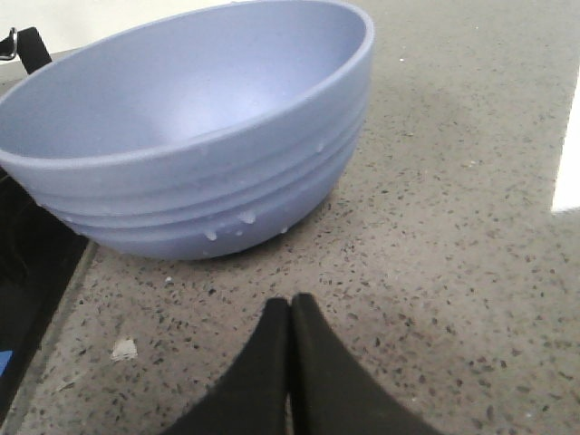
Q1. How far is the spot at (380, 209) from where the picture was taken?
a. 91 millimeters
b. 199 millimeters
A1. b. 199 millimeters

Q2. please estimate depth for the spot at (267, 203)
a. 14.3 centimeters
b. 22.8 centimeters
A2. a. 14.3 centimeters

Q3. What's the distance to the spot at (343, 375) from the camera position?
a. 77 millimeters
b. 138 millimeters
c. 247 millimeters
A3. a. 77 millimeters

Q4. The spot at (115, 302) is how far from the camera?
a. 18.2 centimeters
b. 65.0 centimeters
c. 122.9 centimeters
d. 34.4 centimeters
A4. a. 18.2 centimeters

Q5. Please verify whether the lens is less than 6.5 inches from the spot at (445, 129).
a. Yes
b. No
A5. b. No

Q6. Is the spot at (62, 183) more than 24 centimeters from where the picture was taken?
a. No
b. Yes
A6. a. No

